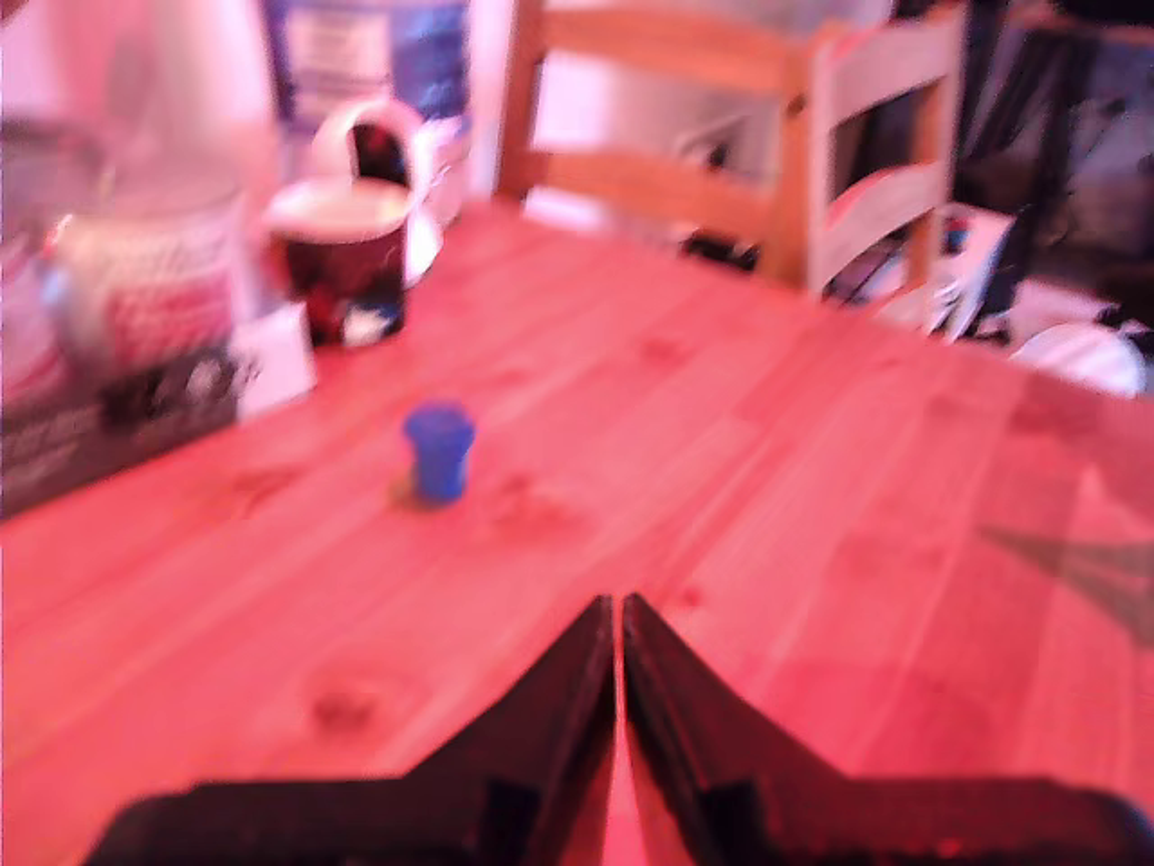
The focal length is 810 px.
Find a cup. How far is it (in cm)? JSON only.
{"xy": [338, 230], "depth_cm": 46.9}
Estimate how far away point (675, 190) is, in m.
0.812
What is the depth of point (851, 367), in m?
0.547
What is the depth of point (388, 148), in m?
0.559
